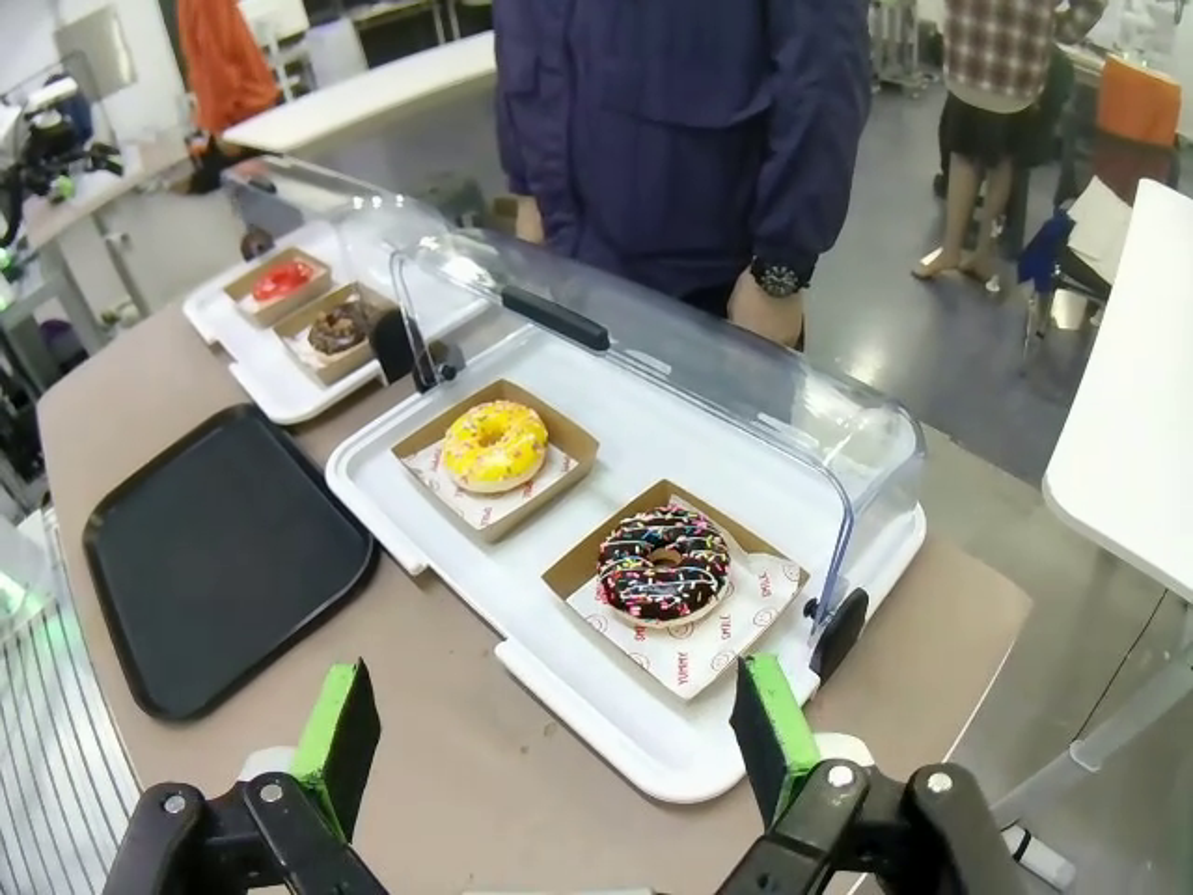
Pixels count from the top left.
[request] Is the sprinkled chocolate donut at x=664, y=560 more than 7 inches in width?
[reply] no
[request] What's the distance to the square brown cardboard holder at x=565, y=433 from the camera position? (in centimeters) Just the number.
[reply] 58.5
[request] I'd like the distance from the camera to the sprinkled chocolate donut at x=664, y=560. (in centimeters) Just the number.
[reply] 46.0
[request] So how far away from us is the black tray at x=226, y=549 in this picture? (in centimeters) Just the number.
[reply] 56.2
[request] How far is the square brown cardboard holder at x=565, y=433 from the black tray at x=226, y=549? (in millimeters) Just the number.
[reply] 338
